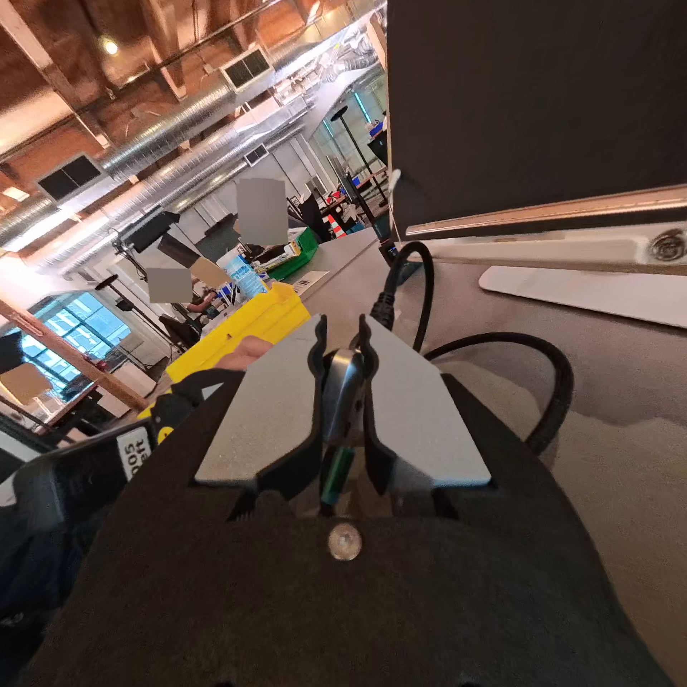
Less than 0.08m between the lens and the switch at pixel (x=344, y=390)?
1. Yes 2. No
2
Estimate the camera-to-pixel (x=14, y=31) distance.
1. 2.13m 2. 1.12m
1
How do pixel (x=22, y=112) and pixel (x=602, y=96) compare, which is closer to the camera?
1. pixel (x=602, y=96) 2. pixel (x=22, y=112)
1
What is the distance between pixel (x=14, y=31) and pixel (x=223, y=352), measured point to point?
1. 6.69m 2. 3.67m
2
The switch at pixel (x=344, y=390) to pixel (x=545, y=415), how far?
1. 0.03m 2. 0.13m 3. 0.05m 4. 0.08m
2
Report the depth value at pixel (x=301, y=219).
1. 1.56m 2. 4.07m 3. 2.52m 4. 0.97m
3
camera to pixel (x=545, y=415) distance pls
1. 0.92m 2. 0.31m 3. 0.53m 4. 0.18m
4
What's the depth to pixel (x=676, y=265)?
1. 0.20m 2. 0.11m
2
